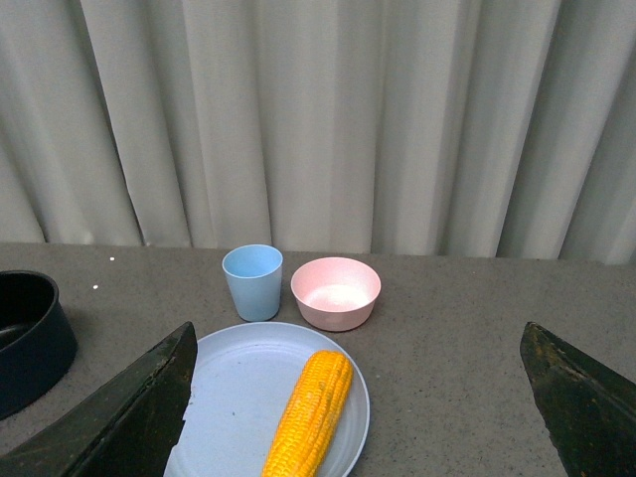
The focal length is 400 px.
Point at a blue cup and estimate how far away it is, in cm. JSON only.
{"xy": [251, 281], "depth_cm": 48.4}
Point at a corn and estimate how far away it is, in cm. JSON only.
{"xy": [310, 412], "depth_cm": 35.3}
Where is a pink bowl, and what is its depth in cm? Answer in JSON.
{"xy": [336, 291], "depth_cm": 58.1}
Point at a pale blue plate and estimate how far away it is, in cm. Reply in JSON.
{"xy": [229, 397], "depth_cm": 42.3}
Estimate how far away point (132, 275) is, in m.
0.62
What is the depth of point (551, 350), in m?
0.09
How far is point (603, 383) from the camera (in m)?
0.07
